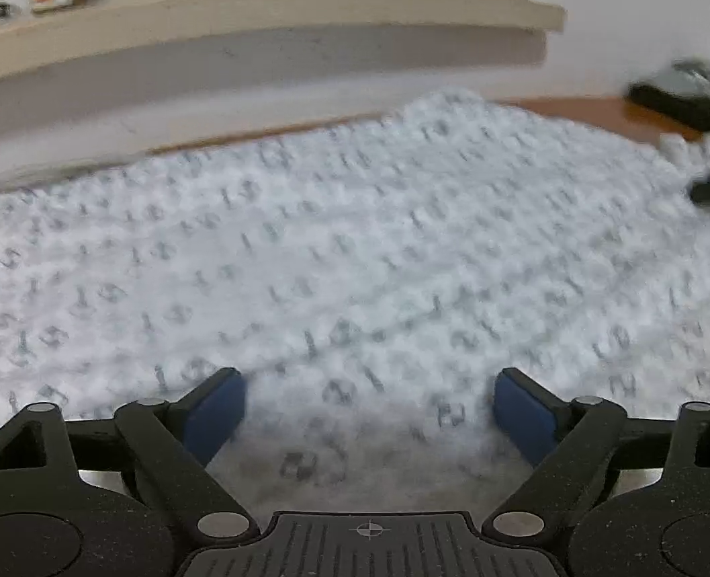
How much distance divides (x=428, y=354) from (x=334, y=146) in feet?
0.611

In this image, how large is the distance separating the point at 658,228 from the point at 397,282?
17.4cm

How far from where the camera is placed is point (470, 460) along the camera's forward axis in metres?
0.146

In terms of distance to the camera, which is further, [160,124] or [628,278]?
[160,124]

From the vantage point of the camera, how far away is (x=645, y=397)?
0.535ft

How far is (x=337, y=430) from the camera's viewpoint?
154 millimetres

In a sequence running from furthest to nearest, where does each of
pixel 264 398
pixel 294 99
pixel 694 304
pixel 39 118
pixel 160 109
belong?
pixel 294 99 > pixel 160 109 > pixel 39 118 > pixel 694 304 > pixel 264 398

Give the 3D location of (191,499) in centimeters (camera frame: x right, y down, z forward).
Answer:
(-2.4, 3.1, 6.6)

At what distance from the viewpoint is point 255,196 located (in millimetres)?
270

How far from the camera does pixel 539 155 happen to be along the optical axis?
330 millimetres

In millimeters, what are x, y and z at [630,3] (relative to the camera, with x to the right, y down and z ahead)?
(355, -363, 503)

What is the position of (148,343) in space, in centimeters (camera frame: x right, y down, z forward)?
(-7.8, 2.2, 17.9)

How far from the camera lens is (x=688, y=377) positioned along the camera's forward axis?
0.553ft

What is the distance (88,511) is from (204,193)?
231mm

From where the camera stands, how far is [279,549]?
5.5cm

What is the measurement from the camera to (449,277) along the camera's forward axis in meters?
0.223

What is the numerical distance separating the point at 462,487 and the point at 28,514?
117 mm

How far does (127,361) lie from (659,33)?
2.535ft

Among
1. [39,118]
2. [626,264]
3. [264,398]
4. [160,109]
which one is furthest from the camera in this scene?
[160,109]

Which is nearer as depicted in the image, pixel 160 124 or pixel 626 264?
pixel 626 264

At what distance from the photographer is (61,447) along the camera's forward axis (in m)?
0.075

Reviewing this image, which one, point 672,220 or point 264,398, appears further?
point 672,220

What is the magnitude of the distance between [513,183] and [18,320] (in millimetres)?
278
